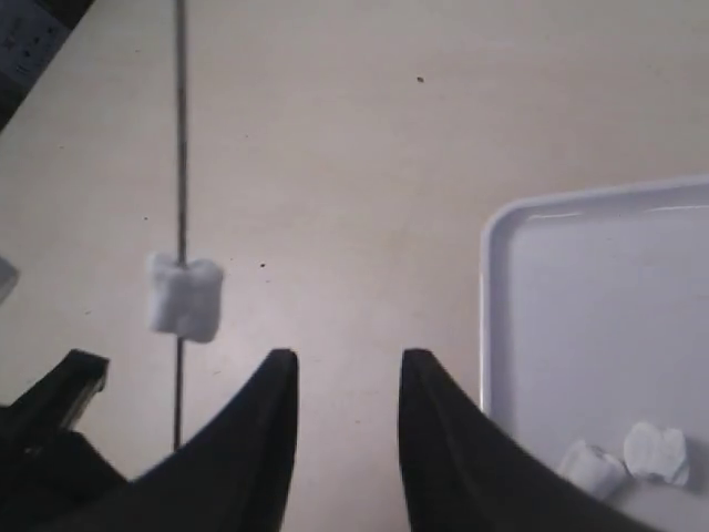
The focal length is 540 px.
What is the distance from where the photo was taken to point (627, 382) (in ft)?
0.98

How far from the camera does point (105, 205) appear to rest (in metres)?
0.61

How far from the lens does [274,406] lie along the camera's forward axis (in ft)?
0.29

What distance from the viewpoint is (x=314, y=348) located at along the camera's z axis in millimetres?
397

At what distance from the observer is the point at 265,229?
0.48m

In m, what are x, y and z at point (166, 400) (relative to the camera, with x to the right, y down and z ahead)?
(-0.148, 0.126, 0.438)

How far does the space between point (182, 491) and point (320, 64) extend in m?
0.53

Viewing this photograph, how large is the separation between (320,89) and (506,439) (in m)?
0.48

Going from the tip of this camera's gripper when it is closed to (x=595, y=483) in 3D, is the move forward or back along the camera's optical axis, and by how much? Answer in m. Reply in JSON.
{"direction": "forward", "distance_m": 0.160}

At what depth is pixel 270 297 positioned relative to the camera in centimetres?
43.8

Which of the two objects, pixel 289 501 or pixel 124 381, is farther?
pixel 124 381

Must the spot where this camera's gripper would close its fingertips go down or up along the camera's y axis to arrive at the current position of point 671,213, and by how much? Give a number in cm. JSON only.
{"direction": "up", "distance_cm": 4.9}

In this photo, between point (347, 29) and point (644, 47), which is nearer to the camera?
point (644, 47)

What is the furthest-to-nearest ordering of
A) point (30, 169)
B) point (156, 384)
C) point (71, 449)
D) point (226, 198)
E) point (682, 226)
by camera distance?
point (30, 169) → point (226, 198) → point (156, 384) → point (682, 226) → point (71, 449)

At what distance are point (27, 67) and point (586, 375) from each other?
1.66 metres

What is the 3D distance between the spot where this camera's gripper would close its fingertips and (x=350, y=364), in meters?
0.26

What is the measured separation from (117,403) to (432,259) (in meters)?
0.29

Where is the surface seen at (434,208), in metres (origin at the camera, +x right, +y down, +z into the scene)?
(0.061, -0.025, 0.406)

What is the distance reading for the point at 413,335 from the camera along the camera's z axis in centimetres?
36.7

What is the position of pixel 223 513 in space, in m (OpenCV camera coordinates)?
(-0.014, 0.030, 0.061)

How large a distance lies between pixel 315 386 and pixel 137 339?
0.19 metres

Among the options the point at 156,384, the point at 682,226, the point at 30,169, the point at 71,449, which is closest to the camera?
the point at 71,449

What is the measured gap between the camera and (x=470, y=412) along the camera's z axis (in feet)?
0.30

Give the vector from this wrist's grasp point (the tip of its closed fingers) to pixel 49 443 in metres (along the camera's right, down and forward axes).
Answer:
(-0.123, 0.050, 0.104)

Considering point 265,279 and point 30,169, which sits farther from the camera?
point 30,169

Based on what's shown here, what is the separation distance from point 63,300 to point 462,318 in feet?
1.37

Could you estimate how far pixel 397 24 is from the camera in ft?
1.72
